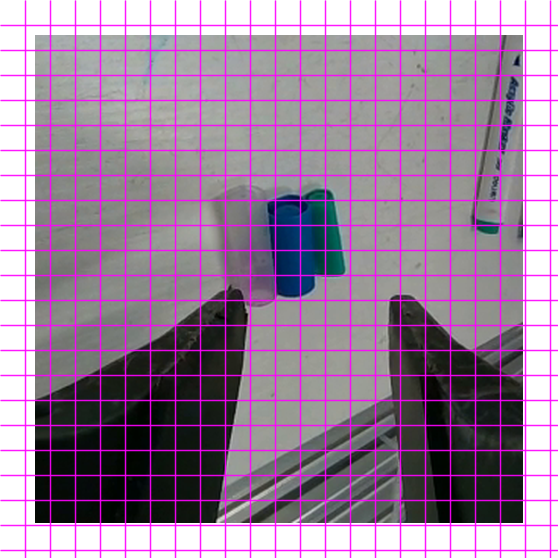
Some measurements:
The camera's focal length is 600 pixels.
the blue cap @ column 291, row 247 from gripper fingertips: 4.6 cm
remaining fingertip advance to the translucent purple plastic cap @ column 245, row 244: 3.8 cm
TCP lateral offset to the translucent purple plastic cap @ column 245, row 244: 2.4 cm to the left
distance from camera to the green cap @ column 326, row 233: 20.4 cm
